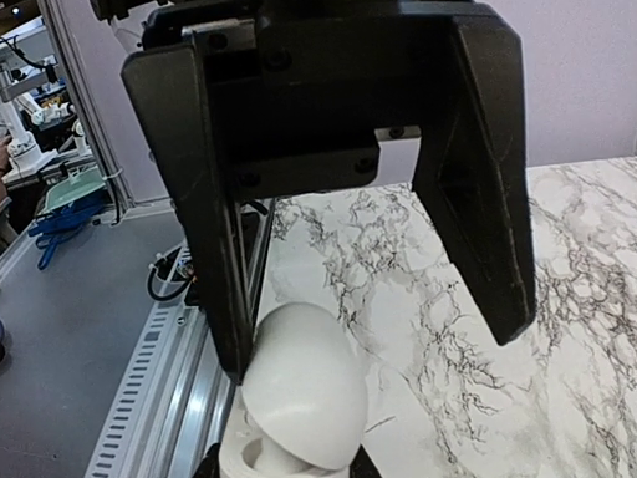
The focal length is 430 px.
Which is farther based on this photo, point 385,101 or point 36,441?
point 36,441

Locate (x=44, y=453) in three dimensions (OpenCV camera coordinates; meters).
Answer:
(-0.275, 0.220, 0.335)

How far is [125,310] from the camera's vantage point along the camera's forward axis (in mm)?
511

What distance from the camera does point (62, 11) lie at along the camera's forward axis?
55.7 cm

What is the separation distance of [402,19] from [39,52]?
2.903 feet

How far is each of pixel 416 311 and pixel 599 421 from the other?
0.705 feet

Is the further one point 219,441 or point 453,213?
point 219,441

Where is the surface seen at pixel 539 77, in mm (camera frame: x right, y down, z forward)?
(373, -267, 622)

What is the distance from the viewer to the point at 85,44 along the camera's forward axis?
593mm

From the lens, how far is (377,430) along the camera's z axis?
0.327 metres

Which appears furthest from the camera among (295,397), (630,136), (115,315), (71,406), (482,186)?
(630,136)

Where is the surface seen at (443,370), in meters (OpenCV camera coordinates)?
(0.115, 0.118, 0.367)

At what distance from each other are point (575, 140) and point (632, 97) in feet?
0.511

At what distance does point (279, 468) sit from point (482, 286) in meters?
0.068

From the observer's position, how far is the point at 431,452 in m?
0.301

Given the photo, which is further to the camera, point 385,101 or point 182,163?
point 385,101

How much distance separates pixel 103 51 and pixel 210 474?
28.30 inches

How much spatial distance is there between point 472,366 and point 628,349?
16.6cm

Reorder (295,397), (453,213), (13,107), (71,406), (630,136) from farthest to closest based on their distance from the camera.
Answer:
1. (13,107)
2. (630,136)
3. (71,406)
4. (453,213)
5. (295,397)

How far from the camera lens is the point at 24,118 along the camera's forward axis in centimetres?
106.5

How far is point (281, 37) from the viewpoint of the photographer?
10.0 centimetres

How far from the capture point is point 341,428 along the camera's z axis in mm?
65

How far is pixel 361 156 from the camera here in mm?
141
